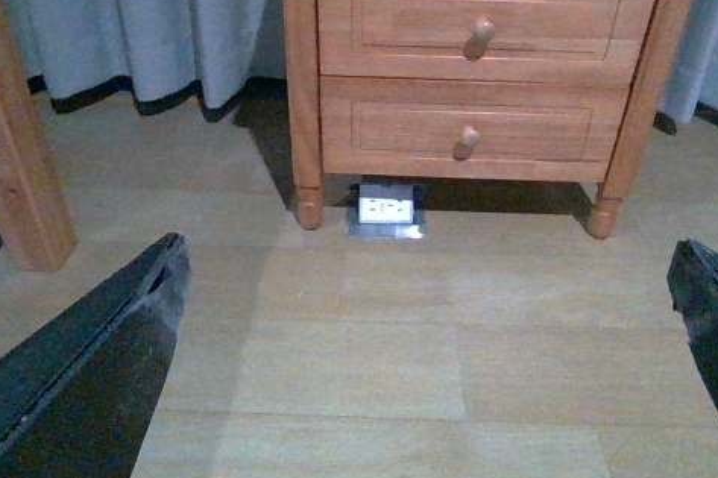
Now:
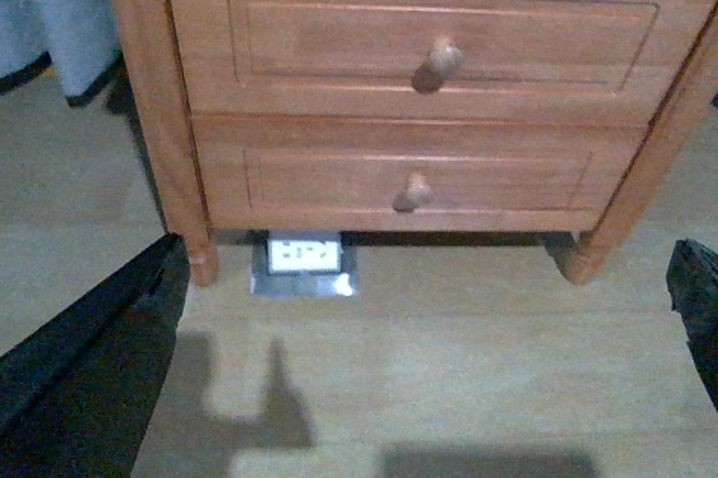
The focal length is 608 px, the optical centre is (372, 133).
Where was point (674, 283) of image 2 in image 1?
on the gripper
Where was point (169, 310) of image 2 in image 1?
on the gripper
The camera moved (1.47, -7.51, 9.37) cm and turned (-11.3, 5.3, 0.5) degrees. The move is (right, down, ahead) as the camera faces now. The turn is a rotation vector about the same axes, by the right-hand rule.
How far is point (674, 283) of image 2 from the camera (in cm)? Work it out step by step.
Same point in image 1: it moves with the camera, so can't triangulate
Depth by eye ≈ 10.0 cm
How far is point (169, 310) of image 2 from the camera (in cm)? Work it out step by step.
Same point in image 1: it moves with the camera, so can't triangulate
Depth by eye ≈ 9.3 cm
